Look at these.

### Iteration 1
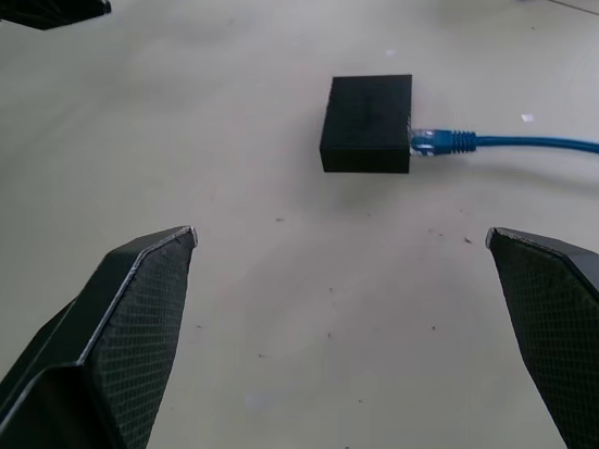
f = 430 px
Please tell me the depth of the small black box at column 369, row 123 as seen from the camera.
20.5 centimeters.

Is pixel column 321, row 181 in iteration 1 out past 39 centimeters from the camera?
Nope.


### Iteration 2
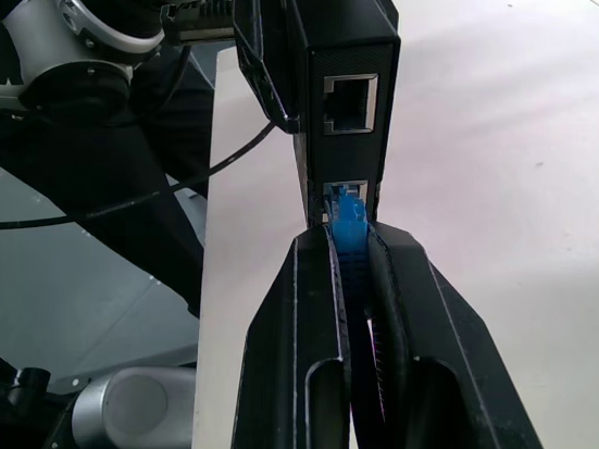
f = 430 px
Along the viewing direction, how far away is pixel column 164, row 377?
39.7 centimeters.

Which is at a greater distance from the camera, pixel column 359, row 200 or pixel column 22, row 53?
Pixel column 22, row 53.


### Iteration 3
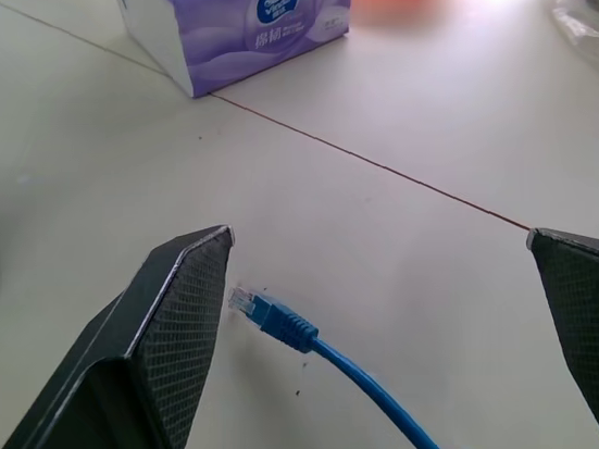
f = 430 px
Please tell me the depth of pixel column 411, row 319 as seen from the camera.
15.4 centimeters.

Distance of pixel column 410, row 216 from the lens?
18.8 centimeters.

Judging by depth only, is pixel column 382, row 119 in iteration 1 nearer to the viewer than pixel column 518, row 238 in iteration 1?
Nope.

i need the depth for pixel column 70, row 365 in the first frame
5.6 centimeters.

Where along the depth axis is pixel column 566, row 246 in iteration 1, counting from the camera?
7.8 centimeters.

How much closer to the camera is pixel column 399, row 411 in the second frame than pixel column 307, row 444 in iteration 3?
6.7 centimeters.

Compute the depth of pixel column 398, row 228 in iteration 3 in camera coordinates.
18.3 centimeters.

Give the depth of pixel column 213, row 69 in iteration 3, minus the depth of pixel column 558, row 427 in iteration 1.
16.4 centimeters.

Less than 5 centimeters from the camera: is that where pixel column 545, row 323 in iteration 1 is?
Nope.

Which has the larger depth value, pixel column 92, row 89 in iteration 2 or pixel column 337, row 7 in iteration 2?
Pixel column 92, row 89 in iteration 2.

